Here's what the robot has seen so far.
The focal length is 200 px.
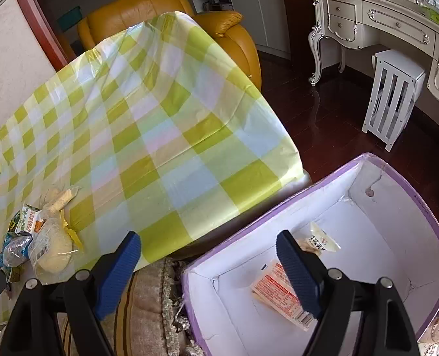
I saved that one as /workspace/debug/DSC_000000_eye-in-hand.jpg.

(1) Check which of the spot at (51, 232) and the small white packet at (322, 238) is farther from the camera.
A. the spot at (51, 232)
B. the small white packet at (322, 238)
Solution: B.
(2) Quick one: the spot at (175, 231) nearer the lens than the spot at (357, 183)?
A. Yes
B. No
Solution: A.
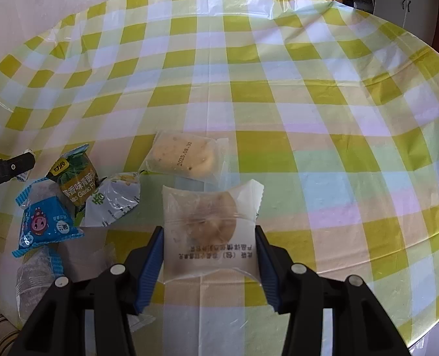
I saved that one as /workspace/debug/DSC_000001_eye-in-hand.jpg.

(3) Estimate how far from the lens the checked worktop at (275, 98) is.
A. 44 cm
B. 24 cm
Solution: B.
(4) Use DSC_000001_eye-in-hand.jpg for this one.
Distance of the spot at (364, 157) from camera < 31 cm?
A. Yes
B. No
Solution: A.
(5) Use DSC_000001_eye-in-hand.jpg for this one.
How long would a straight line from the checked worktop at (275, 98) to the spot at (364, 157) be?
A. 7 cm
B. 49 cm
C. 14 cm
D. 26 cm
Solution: C.
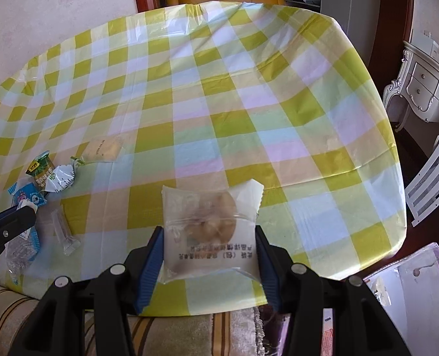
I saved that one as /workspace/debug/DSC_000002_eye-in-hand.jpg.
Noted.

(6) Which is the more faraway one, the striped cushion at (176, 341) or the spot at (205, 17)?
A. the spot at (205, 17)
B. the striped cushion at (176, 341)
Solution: A.
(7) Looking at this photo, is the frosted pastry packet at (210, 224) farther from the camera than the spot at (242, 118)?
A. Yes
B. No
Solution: B.
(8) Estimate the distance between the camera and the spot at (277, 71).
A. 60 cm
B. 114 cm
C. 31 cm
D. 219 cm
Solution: C.
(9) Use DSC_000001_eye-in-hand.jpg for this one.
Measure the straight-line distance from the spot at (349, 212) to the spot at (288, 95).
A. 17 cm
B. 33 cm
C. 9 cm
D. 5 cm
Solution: A.
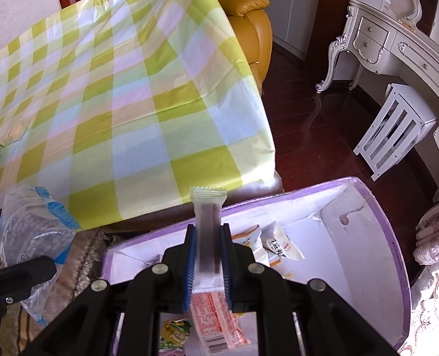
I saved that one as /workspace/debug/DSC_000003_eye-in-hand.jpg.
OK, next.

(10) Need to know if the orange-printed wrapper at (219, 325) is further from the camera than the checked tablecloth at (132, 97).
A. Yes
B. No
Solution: B.
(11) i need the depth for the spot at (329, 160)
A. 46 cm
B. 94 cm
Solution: B.
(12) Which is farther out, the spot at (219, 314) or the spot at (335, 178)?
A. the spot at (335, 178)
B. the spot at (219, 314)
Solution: A.
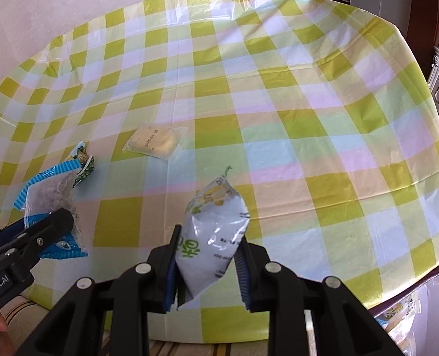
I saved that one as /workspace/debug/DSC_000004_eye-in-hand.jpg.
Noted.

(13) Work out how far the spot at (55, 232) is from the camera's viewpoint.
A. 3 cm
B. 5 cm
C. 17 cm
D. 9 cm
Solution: D.
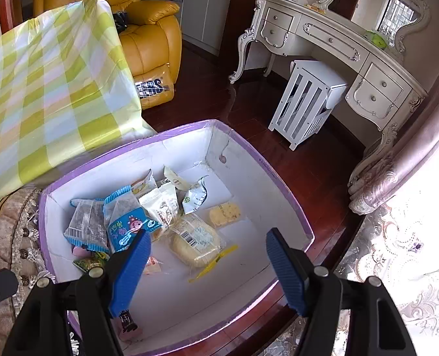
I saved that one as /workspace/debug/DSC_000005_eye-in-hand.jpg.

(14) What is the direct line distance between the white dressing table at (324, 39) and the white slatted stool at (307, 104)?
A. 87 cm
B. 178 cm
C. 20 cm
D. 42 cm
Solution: D.
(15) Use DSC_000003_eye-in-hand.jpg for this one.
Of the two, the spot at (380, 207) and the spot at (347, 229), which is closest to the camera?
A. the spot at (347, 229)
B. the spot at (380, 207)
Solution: B.
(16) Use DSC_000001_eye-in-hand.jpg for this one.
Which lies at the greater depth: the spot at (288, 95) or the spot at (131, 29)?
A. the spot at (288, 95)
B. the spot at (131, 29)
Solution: B.
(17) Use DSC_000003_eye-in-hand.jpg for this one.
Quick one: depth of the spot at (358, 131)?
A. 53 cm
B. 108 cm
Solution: B.
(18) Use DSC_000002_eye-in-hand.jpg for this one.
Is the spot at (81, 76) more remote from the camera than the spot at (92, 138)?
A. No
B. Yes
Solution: B.
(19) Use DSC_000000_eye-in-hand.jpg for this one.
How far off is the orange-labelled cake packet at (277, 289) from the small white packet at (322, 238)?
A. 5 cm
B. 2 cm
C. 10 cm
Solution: C.
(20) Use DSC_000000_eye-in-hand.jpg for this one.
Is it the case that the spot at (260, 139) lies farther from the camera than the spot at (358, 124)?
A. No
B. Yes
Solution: A.
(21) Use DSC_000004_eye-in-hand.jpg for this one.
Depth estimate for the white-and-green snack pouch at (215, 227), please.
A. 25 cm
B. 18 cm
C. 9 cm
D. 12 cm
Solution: C.
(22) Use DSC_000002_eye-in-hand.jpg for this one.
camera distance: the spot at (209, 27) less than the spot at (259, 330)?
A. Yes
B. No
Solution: B.
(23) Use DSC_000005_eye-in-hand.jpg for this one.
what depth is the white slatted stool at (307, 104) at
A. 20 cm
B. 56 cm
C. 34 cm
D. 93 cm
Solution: D.
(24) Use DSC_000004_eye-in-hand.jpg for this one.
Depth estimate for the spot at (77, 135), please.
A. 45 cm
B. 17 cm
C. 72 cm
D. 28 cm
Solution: D.
